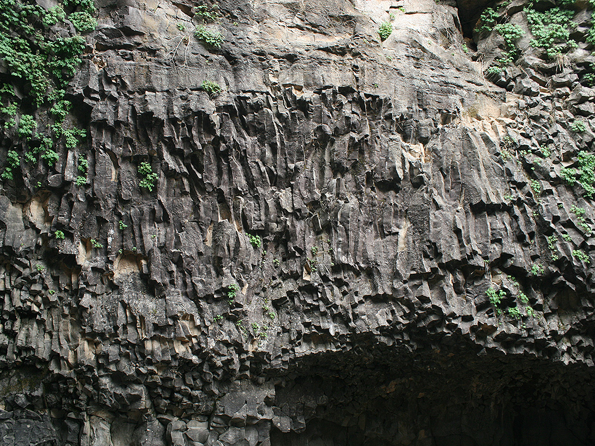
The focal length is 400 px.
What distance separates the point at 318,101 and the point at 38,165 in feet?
16.6

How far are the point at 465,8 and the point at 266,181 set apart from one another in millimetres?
6823

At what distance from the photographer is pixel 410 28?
28.7ft

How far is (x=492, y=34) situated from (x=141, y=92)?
25.3 ft

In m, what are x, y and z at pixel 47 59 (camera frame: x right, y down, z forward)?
(-4.29, -2.79, 6.69)

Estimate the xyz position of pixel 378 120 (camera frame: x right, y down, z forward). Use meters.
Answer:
(1.57, -1.99, 7.72)

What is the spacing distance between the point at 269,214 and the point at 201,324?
223 cm

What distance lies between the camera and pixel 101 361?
20.8ft

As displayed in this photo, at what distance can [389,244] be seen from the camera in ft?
23.4

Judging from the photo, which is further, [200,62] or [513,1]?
[513,1]

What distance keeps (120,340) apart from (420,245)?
5301mm

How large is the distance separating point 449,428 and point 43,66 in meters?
10.9

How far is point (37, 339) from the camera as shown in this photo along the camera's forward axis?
6309mm

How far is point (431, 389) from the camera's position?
323 inches

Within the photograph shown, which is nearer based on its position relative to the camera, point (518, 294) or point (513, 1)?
point (518, 294)

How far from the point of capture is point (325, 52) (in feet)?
26.2

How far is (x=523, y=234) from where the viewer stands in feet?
23.1

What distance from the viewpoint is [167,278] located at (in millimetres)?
6703

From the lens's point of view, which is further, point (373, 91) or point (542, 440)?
point (542, 440)

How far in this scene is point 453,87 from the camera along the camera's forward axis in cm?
816

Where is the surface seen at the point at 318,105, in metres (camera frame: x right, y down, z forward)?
(0.39, -2.25, 7.56)
